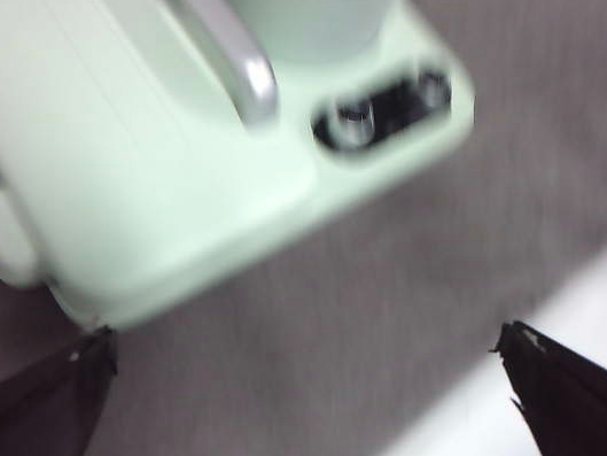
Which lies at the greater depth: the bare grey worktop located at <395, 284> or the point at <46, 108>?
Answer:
The bare grey worktop located at <395, 284>.
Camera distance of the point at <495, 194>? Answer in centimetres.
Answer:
Approx. 46.9 centimetres.
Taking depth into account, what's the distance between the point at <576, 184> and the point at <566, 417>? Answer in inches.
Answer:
Approx. 18.3 inches.
